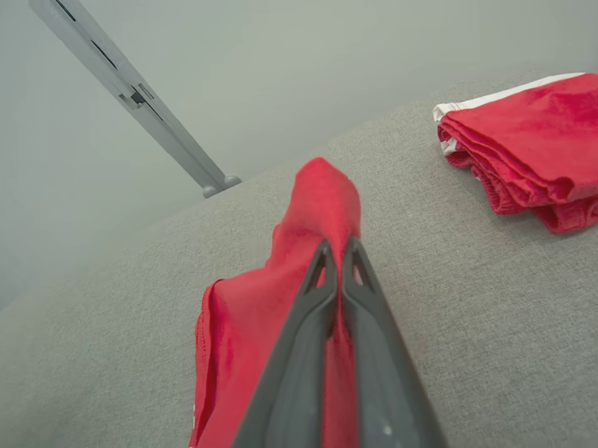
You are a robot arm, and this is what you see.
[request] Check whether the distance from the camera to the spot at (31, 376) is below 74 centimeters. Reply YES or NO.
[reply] YES.
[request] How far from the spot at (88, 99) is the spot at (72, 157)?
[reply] 16.4 centimeters.
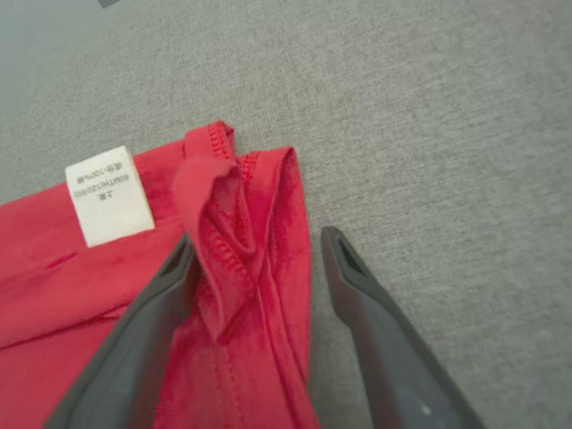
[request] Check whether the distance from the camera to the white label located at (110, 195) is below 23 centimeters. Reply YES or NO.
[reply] YES.
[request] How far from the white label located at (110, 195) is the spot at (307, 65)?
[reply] 10.6 centimeters.
